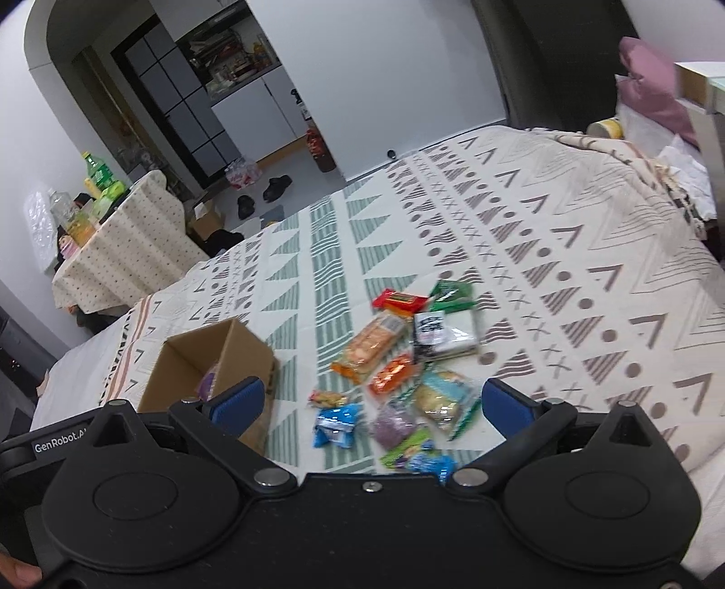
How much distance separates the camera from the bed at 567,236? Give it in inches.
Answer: approx. 14.7 in
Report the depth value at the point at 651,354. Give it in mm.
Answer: approx. 231 mm
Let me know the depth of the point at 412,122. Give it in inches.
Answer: approx. 58.6 in
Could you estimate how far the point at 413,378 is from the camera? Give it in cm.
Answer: approx. 34.8 cm
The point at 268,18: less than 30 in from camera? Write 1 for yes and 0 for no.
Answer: 0
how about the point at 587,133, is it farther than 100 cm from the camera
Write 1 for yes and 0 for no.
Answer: 0
